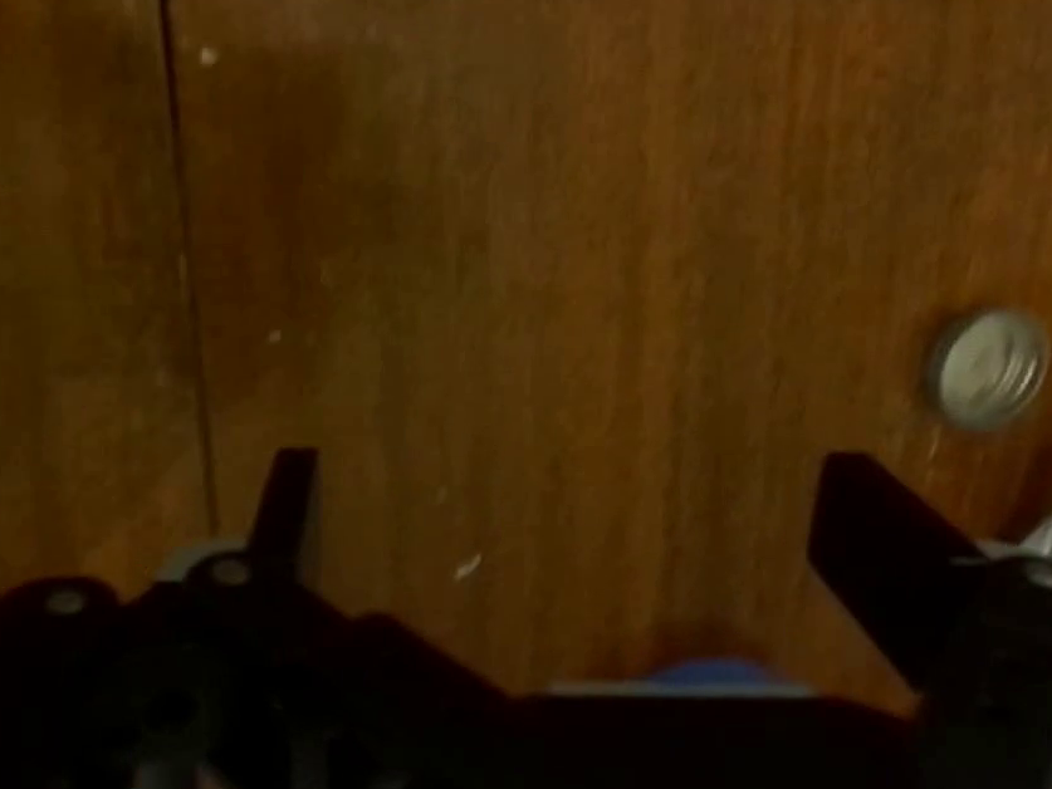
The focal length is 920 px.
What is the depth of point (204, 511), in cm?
31.1
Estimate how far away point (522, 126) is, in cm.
28.9
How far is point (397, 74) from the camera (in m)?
0.278
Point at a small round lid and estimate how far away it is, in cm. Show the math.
Pixel: (988, 368)
Endpoints: (946, 421), (1027, 314)
Size in the image = sqrt((1027 - 946)**2 + (421 - 314)**2) = 134 px
Real size ~ 4.8 cm
Distance = focal length * real size / size in the image = 920 * 4.8 / 134 = 33.0 cm
